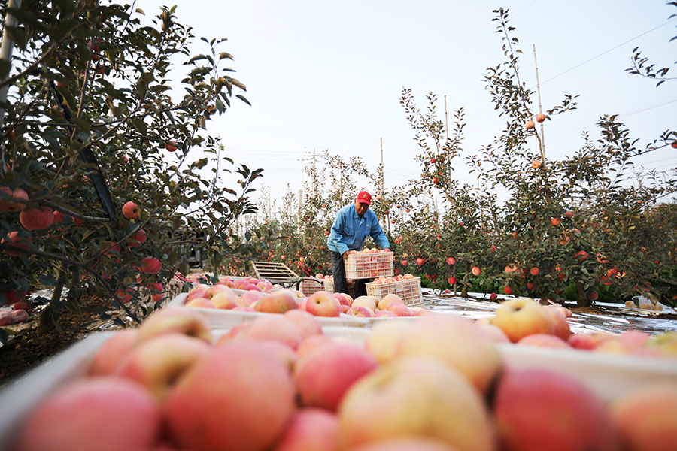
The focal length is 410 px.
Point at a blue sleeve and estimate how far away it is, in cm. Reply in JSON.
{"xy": [337, 234], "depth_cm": 444.9}
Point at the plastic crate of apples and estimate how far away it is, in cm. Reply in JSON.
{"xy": [397, 288], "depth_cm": 392.5}
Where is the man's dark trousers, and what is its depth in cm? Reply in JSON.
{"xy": [341, 276], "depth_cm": 449.0}
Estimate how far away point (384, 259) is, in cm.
429.7
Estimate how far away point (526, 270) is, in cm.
419.2
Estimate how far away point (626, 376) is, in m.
0.828
